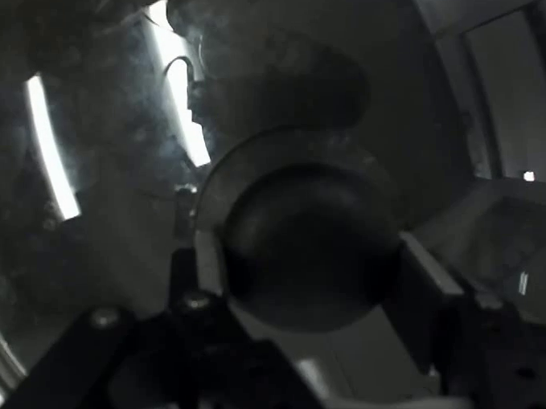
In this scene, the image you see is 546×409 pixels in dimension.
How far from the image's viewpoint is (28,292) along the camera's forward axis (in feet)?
0.664

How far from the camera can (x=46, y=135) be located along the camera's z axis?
0.649ft

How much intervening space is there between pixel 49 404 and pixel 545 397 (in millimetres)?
77

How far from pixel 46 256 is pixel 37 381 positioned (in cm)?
11.6

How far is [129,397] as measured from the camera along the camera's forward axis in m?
0.111

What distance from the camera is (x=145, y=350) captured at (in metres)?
0.114

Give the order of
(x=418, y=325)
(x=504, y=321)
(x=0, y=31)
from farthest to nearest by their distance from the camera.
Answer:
(x=0, y=31)
(x=418, y=325)
(x=504, y=321)

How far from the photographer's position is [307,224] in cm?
15.5

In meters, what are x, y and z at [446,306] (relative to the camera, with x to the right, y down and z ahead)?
(0.038, 0.023, 0.139)

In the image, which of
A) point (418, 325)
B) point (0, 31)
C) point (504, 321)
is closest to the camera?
point (504, 321)

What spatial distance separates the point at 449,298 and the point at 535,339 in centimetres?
2.0

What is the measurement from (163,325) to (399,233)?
0.236 feet

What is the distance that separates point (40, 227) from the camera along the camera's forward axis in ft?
0.661

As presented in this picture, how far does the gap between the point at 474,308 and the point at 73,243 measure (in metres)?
0.134

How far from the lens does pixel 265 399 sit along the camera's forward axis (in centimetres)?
9.0

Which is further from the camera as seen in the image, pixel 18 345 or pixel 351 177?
pixel 18 345

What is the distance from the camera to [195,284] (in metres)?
0.140

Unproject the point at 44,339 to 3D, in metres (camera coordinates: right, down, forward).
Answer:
(-0.082, 0.049, 0.203)

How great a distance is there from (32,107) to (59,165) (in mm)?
22

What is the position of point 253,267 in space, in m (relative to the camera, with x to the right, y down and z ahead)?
(-0.005, 0.017, 0.157)

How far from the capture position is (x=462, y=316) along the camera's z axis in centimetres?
13.1

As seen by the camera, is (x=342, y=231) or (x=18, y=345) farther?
(x=18, y=345)
